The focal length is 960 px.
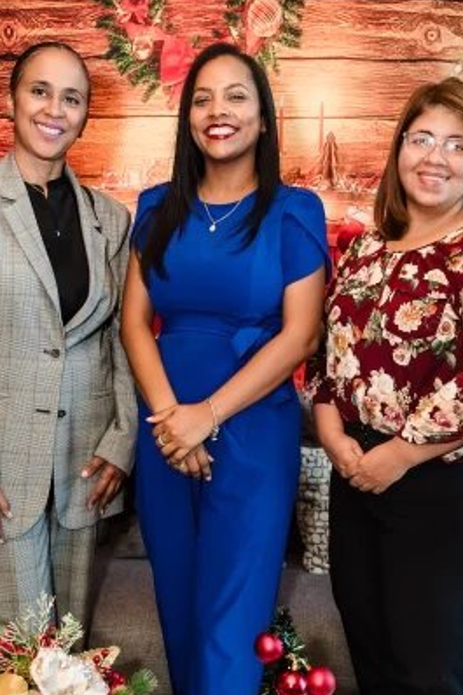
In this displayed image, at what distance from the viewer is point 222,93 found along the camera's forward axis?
198 cm

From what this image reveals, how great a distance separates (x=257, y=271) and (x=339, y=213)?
53.0 inches

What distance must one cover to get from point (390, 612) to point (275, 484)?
36 cm

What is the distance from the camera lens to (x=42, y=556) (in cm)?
208

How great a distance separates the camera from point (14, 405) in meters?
1.99

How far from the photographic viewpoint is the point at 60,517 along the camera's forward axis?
208 centimetres

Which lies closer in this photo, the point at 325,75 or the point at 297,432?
the point at 297,432

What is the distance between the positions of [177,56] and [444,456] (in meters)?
1.86

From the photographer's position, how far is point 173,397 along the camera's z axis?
6.64 ft

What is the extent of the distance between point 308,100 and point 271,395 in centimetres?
148

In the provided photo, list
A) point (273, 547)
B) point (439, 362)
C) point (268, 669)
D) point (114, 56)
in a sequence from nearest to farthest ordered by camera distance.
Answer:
point (268, 669)
point (439, 362)
point (273, 547)
point (114, 56)

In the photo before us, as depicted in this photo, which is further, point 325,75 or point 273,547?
point 325,75

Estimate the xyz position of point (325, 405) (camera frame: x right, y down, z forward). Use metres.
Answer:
(0.20, 0.12, 1.99)

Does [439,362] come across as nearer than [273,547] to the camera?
Yes

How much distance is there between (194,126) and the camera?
204cm

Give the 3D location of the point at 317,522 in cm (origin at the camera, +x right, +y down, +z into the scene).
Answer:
(23, 47, 257)

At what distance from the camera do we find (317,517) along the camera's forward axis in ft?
8.42

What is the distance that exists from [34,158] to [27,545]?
0.83m

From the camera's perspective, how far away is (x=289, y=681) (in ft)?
4.36

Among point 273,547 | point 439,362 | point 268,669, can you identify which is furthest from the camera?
point 273,547

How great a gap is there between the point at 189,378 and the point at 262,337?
7.0 inches

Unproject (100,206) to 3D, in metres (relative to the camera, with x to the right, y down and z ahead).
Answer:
(-0.30, -0.32, 2.16)

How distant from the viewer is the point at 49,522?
6.89 feet
